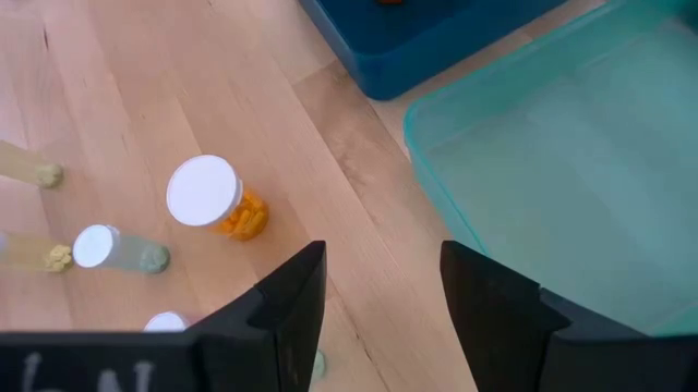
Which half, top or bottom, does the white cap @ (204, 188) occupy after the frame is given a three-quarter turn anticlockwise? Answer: top
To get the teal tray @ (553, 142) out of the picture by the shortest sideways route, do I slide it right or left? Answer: right
